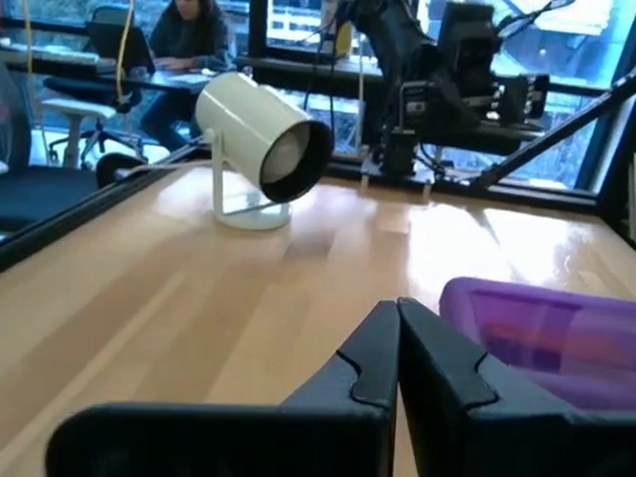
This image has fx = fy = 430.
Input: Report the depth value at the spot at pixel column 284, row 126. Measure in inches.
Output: 19 inches.
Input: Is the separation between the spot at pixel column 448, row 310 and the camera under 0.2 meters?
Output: No.
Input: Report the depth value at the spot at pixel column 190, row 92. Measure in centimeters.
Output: 193 centimeters.
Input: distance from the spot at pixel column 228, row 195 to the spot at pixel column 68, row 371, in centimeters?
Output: 35 centimeters.
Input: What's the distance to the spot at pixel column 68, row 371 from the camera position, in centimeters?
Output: 32 centimeters.
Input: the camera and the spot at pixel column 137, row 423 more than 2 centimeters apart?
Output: Yes.
